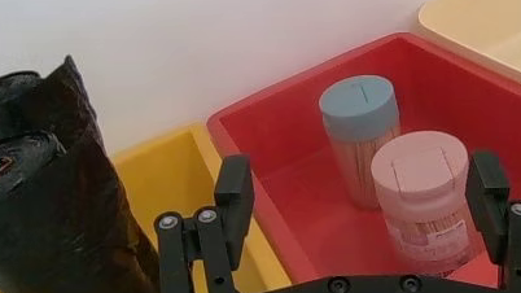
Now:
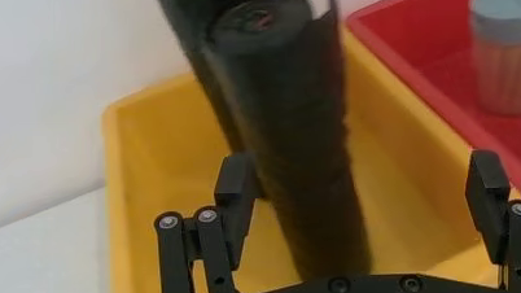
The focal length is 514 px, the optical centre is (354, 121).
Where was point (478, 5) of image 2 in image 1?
[324, 103]
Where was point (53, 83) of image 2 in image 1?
out of view
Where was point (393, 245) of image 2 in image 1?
out of view
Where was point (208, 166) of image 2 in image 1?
hidden
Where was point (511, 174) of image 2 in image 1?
out of view
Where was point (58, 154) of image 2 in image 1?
out of view
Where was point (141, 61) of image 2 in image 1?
out of view
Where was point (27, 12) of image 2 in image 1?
out of view
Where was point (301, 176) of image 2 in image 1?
out of view
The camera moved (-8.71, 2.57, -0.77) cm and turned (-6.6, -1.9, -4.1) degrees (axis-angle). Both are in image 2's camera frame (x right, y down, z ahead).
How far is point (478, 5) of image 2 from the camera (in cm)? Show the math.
In image 1: (324, 103)
Lens distortion: small
Without the rotation = (324, 103) rotated by (6.6, 1.9, 4.1) degrees = (344, 42)
Parallax in x = 344 − 478 = -134 px
Pixels from centre = 344 − 354 = -10 px
Depth = (focal length × move right − pixels from centre × move ahead) ÷ parallax = (514 × (-8.71) − (-10) × (-0.77)) ÷ (-134) = (-4476.94 − 7.7) ÷ (-134) = -4484.64 ÷ (-134) = 33.5 cm
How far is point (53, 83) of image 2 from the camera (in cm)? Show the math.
In image 1: out of view, so can't triangulate
Depth ≈ 36.1 cm
